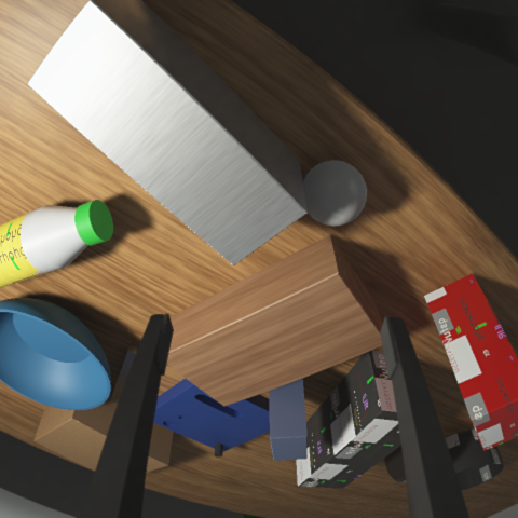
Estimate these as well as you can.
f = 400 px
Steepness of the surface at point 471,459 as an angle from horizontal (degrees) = 89
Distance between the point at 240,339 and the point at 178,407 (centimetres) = 17.6
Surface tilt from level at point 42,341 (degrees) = 0
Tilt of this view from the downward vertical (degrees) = 38
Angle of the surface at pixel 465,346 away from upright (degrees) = 0
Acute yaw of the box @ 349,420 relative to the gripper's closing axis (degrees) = 70
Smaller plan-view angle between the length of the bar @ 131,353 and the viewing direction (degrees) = 25
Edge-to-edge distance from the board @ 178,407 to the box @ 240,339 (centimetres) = 1.1
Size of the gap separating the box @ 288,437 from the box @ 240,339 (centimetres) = 0.5
